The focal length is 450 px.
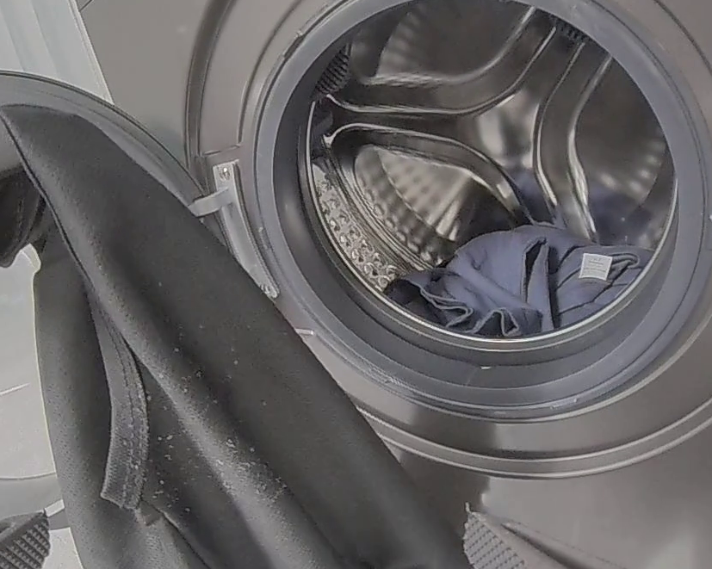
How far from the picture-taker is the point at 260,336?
0.514 feet

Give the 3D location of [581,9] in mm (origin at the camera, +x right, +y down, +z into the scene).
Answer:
(124, -141, 210)

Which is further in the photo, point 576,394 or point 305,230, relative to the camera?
point 305,230

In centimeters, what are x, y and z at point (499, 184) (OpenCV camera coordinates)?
(18.3, -12.4, 56.2)

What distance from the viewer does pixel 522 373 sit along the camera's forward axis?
0.376 m

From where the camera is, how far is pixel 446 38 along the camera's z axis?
513 mm

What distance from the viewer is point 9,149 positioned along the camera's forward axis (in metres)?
0.109

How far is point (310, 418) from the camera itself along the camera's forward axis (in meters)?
0.172

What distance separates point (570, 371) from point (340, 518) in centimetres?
22.6

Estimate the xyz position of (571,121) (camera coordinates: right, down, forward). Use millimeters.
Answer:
(250, -182, 489)

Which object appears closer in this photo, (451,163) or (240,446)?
(240,446)

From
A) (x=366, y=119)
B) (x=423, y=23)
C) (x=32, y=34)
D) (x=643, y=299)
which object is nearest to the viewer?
(x=643, y=299)

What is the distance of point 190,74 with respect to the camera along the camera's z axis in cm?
32.6

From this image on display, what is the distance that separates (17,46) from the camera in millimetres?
1045

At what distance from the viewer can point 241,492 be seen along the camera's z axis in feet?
0.506

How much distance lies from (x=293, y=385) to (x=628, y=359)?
0.248 m

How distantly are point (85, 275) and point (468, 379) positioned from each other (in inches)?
13.01

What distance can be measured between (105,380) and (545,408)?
12.42 inches

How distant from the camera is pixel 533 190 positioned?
0.547 meters

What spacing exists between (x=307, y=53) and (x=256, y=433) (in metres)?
0.246

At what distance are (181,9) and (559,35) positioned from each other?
394 mm

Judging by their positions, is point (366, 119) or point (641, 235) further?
point (366, 119)

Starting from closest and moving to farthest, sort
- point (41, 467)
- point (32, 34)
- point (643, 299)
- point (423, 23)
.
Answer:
1. point (643, 299)
2. point (41, 467)
3. point (423, 23)
4. point (32, 34)
